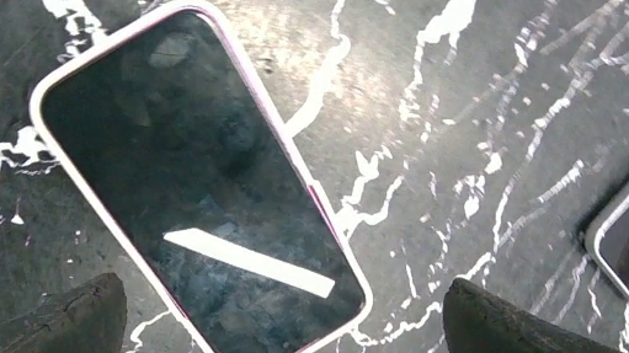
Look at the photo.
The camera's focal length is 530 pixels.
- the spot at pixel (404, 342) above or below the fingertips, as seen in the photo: below
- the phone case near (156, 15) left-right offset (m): left 0.043
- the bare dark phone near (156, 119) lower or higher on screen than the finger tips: higher
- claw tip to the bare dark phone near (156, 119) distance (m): 0.083
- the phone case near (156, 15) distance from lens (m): 0.180
